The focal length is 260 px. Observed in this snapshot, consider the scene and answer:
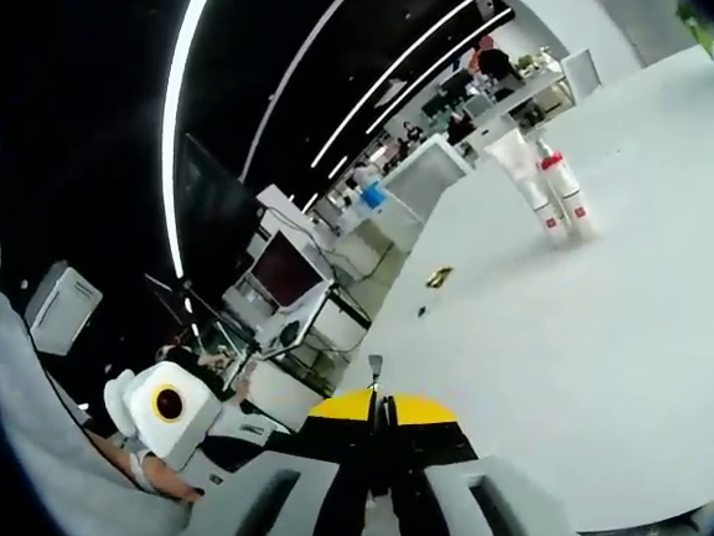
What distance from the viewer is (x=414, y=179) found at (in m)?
1.252

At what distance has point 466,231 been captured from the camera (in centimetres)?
63.9

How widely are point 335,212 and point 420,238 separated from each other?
4.950 metres

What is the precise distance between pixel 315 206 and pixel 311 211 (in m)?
0.140

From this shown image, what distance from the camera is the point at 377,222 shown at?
3207mm

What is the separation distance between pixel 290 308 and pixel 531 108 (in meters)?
4.031

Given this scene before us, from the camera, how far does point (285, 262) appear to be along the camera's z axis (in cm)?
87.5

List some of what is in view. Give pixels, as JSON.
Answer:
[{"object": "tube", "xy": [372, 367]}]

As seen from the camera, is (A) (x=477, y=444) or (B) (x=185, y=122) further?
(B) (x=185, y=122)

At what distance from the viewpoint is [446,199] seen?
102.1cm

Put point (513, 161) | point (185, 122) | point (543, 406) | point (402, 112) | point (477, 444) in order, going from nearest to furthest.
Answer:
point (543, 406)
point (477, 444)
point (513, 161)
point (185, 122)
point (402, 112)

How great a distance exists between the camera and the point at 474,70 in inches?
130.92

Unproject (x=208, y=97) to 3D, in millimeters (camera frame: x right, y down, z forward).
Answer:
(-1503, -1669, 1870)

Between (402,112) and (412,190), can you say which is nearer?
(412,190)

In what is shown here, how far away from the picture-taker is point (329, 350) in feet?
7.656

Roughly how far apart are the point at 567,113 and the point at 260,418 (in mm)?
1177

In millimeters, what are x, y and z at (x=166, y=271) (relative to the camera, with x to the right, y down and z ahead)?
(-2947, 31, 3262)

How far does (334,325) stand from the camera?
2229mm
